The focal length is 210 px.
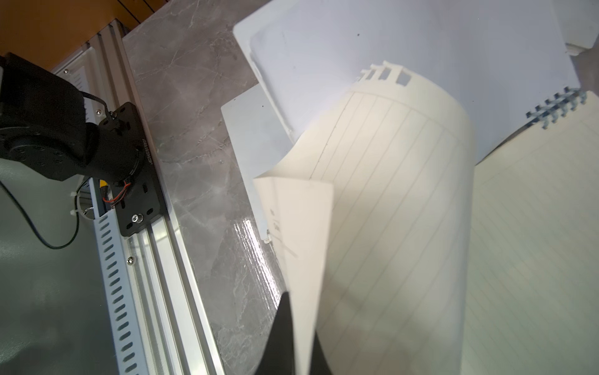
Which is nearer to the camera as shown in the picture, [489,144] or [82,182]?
[489,144]

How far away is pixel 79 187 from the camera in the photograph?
12.95 inches

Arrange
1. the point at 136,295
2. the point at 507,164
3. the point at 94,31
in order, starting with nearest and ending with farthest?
the point at 507,164 → the point at 136,295 → the point at 94,31

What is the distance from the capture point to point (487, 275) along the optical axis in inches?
7.35

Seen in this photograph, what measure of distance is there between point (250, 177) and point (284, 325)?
0.676 ft

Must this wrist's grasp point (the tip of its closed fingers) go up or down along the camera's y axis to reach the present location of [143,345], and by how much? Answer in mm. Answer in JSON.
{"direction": "down", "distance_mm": 128}

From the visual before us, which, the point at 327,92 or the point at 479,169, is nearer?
the point at 327,92

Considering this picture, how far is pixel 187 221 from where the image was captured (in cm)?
27.3

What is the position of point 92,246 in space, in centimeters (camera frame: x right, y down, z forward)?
(-28.9, 8.3, 30.1)

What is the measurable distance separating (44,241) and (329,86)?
1.545 ft

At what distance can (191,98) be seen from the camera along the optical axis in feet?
1.051

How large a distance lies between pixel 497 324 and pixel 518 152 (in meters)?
0.149

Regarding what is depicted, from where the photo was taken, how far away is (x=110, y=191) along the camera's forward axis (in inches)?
12.32

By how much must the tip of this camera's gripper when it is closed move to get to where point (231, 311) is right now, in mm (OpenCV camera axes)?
(-70, 82, 139)

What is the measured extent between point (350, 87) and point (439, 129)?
5.5cm

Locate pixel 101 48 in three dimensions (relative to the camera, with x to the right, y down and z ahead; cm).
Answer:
(-37.4, -24.5, 40.7)

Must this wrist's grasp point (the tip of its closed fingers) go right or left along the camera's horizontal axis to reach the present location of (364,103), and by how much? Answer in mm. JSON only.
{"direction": "right", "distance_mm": 42}

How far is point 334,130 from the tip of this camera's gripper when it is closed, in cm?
9.1

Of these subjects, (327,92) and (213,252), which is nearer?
(327,92)

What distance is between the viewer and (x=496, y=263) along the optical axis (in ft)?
0.615

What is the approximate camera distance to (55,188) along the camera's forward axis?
0.345 m

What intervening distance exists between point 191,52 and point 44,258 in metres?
0.371

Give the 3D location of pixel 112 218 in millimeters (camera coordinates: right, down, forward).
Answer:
(-260, 46, 301)

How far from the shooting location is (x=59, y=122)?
0.672ft

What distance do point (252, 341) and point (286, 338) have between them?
0.194 meters

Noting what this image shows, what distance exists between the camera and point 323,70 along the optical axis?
0.416 feet

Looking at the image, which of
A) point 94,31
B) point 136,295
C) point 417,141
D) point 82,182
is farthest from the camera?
point 94,31
